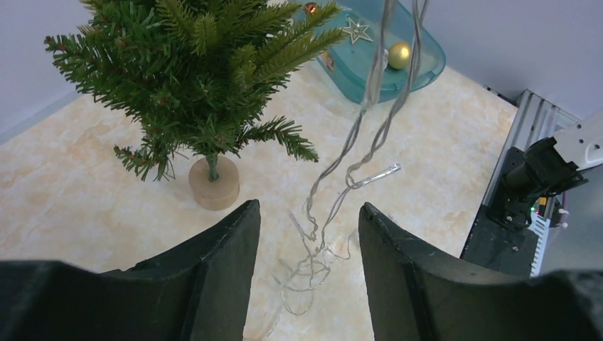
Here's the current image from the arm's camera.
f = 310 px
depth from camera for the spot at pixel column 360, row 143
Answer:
23.7 inches
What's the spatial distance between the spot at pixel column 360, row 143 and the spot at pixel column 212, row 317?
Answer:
21.5 inches
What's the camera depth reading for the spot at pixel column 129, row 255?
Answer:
17.2 inches
